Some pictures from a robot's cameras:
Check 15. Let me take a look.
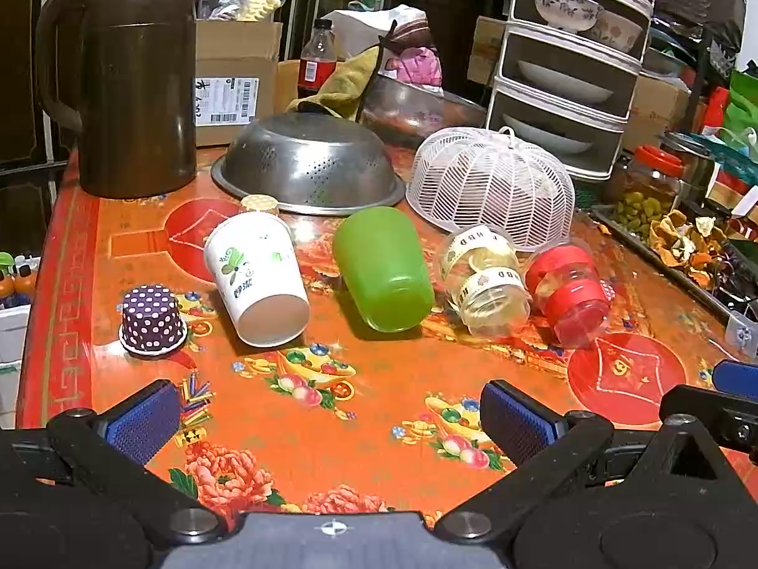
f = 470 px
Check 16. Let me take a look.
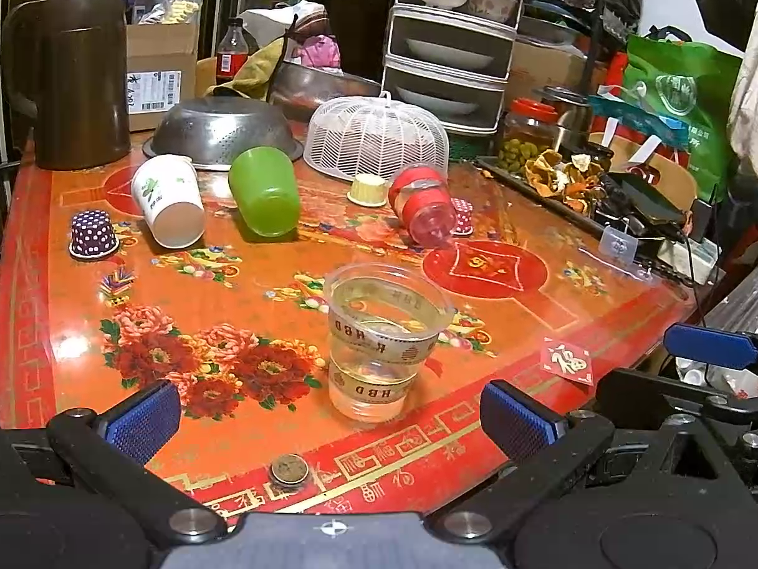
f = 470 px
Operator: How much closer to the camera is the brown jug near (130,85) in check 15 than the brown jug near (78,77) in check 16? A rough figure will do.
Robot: 8 cm
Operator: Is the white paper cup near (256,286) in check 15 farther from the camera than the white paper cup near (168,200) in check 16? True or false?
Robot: False
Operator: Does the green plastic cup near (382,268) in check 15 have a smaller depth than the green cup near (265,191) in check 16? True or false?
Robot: True
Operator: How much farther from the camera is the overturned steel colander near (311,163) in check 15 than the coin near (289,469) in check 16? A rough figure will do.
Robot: 27 cm
